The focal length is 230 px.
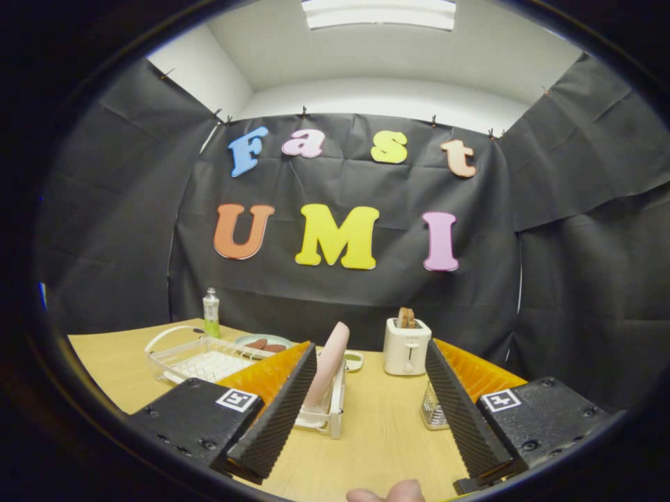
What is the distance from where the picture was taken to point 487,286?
2.723 feet

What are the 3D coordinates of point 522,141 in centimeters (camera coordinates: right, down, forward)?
(93.6, -68.9, 72.1)

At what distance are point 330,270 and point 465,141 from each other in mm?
1126

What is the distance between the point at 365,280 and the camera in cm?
90.6

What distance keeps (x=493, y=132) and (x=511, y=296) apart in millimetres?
1195

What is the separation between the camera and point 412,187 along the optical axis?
97.9cm

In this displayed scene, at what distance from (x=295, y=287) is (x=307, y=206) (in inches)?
16.02

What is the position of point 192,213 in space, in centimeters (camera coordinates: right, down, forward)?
(-76.8, -23.0, 100.1)

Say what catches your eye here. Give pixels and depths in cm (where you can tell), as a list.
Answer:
- small green dish [353,360]: 62.9 cm
- white dish rack [334,412]: 24.3 cm
- bottle [211,314]: 66.0 cm
- small wire basket [433,413]
- white toaster [406,346]: 52.1 cm
- wooden table [374,433]

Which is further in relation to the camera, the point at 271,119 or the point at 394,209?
the point at 271,119

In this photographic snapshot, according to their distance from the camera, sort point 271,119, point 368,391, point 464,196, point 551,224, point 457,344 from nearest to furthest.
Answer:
point 368,391 < point 551,224 < point 457,344 < point 464,196 < point 271,119

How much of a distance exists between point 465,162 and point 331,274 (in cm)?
95.5

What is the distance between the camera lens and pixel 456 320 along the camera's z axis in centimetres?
82.7

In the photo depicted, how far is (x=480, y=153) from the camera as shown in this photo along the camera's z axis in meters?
0.965

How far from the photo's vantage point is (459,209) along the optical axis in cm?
91.4

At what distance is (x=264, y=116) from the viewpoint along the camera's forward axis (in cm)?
119.0

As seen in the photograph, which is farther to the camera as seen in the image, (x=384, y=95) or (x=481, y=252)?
(x=384, y=95)

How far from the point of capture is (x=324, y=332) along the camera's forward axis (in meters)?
0.869
